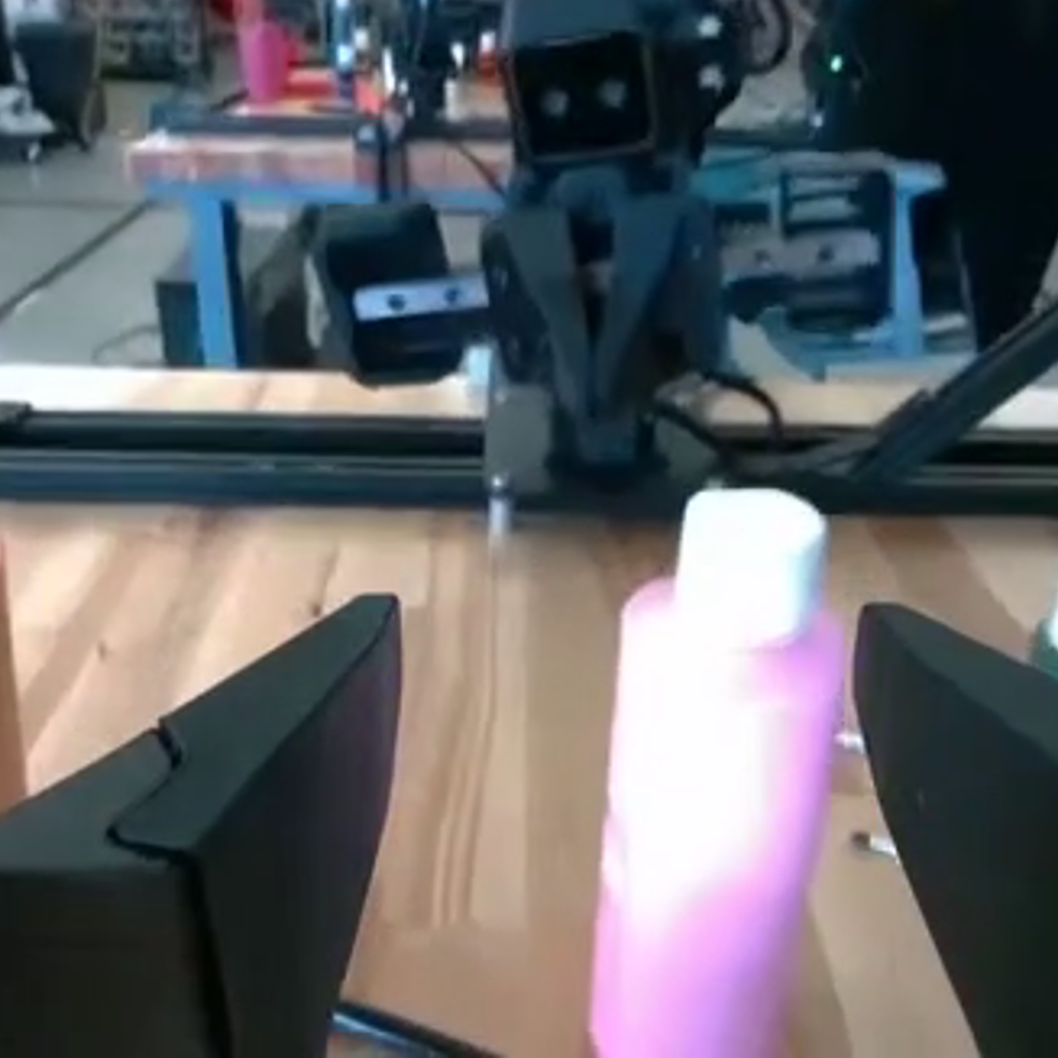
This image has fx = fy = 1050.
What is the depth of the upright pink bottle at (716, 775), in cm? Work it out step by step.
Actual size ~ 4.7 cm
Edge pixels: (608, 766), (830, 785)
Size in the image = sqrt((830 - 608)**2 + (785 - 766)**2) = 223 px
Depth = focal length * actual size / size in the image = 1050 * 4.7 / 223 = 22.1 cm
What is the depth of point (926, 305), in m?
0.34
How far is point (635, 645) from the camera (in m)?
0.22
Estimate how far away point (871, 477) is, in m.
0.54
